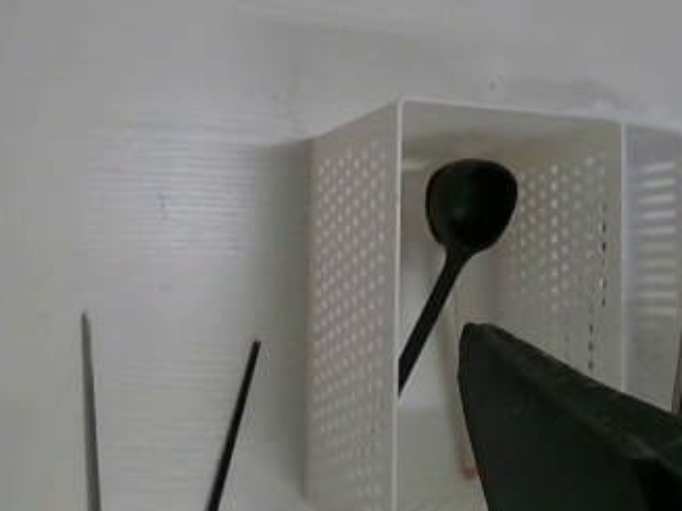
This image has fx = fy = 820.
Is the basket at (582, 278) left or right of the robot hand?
From what I can see, right.
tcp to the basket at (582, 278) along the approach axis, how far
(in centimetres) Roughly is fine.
Close to 16cm.
